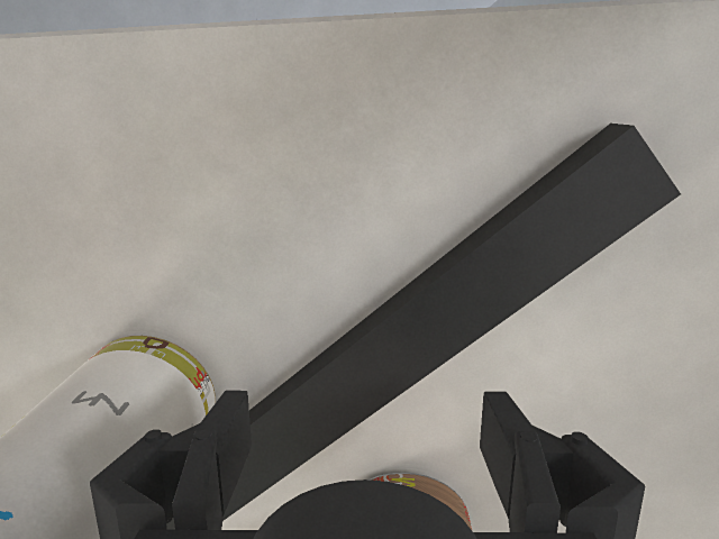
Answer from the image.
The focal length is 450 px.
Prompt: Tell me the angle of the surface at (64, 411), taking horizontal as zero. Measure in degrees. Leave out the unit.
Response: 90

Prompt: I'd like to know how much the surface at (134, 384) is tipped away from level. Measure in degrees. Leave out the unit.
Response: 90

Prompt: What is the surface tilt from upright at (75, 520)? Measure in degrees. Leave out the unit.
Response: 0

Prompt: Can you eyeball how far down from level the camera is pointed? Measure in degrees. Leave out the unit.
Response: 69

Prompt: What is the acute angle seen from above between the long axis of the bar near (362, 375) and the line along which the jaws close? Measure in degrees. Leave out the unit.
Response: 42

